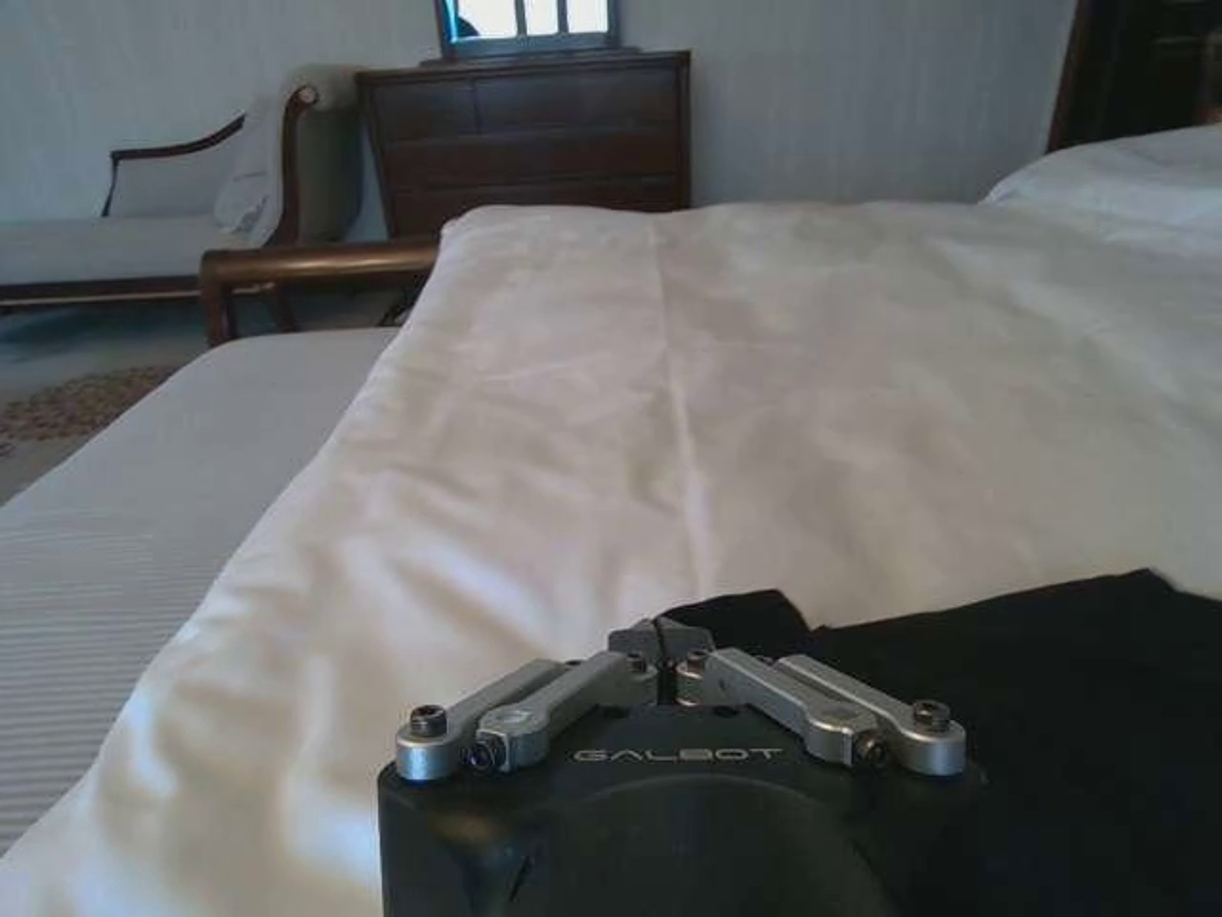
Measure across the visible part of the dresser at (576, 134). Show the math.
True size ≈ 113.1 cm
Edges: (374, 155), (688, 123)
Size in the image = √((688 − 374)² + (155 − 123)²) = 316 px
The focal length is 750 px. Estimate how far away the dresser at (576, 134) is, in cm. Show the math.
Depth = focal length × true size ÷ size in the image = 750 × 113.1 ÷ 316 = 268.4 cm
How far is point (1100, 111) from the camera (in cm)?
291.9
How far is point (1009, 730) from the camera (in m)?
0.289
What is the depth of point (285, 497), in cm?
51.6
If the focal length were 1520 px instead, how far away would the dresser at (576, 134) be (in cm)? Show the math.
Depth = focal length × true size ÷ size in the image = 1520 × 113.1 ÷ 316 = 544.0 cm
